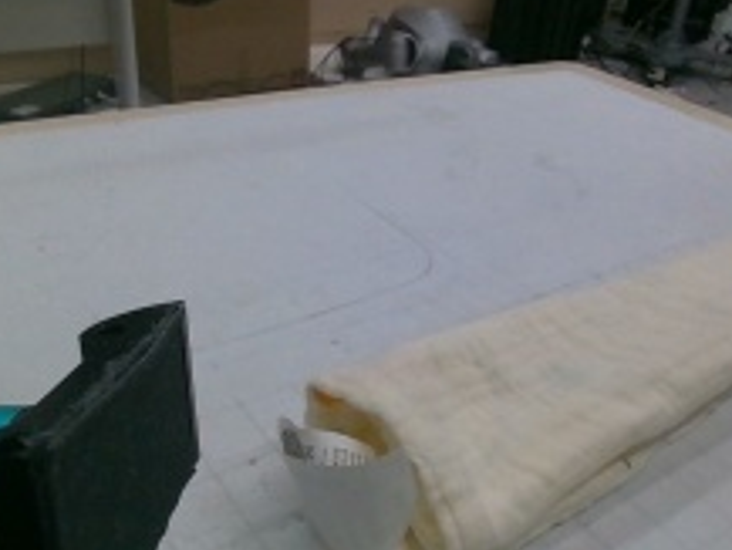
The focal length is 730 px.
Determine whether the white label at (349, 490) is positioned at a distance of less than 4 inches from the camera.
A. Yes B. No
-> B.
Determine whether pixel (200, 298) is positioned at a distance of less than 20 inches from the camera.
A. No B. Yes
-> B.
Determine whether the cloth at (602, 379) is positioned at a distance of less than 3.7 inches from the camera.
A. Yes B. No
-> B.
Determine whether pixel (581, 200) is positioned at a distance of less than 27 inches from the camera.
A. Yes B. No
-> A.
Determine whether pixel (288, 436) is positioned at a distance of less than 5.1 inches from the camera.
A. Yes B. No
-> B.
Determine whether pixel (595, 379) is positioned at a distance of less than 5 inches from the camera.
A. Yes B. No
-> B.
